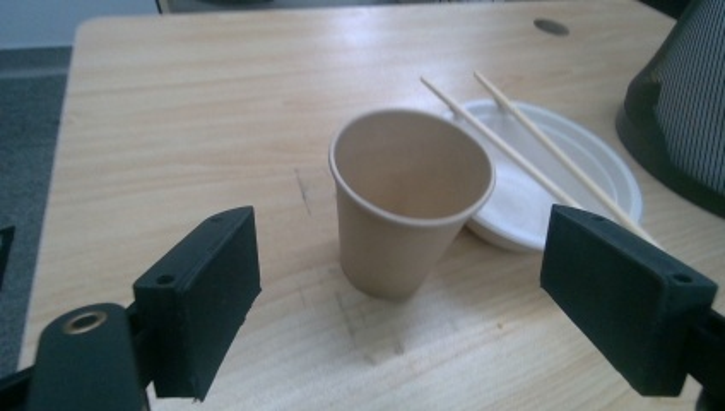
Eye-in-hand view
Input: Estimate how far from the lens point (77, 230) is. Roughly is fine.
Output: roughly 22 centimetres
Input: Which is at a greater distance from the camera, the chopsticks at (542, 139) or point (385, 370)?
Output: the chopsticks at (542, 139)
Input: So how far away from us is point (363, 298) in this picture? Roughly is fine.
Output: roughly 21 centimetres
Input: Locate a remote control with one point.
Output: remote control not found
Input: Locate the bowl and estimate the distance from the camera (centimeters).
Output: (551, 172), 27 centimetres
